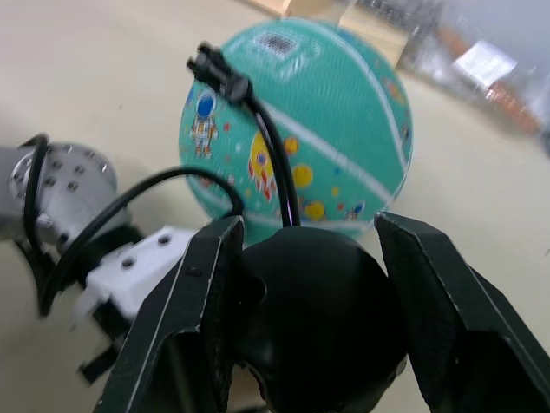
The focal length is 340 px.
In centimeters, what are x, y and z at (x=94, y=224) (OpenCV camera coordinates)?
(-9.4, 0.9, 17.6)

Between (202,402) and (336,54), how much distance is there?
7.56 inches

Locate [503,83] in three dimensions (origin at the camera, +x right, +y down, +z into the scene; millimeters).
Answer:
(321, -172, 471)

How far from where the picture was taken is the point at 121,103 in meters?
0.379

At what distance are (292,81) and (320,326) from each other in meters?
0.154

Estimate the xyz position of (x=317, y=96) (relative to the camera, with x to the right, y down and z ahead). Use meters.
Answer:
(0.024, -0.062, 0.192)

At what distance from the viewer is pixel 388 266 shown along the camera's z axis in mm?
90

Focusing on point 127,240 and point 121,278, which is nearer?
point 121,278

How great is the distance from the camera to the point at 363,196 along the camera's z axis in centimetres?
21.3

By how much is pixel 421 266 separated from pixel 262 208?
143 millimetres

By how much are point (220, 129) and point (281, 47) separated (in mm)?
62

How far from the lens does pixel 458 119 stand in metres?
0.466

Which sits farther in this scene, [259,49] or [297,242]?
[259,49]

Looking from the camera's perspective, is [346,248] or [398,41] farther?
[398,41]

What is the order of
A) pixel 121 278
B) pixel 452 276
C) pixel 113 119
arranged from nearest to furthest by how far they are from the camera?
pixel 452 276, pixel 121 278, pixel 113 119

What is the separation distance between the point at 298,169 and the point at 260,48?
0.080 m

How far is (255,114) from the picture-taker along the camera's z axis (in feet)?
0.554

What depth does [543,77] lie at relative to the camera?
0.492 meters

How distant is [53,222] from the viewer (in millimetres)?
195

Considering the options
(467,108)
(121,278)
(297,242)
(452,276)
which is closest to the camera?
(452,276)

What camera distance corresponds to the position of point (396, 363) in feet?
0.251

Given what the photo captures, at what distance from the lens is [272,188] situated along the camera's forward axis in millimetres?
198

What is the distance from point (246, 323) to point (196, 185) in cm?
16.8
